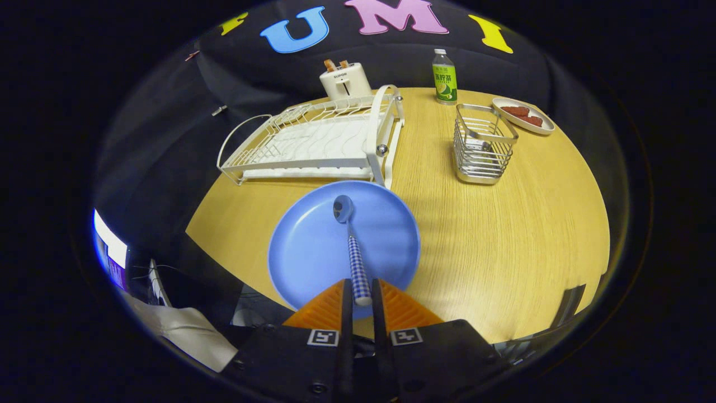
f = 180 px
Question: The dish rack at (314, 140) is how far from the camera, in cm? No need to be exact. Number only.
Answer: 39

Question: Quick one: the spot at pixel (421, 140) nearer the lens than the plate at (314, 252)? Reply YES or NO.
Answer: NO

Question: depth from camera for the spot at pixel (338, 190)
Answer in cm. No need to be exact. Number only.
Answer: 25

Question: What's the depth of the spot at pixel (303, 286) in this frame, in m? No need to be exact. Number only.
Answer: 0.19

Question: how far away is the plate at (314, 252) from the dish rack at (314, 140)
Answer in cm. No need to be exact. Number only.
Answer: 31

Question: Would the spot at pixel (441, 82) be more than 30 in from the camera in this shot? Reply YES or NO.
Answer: NO

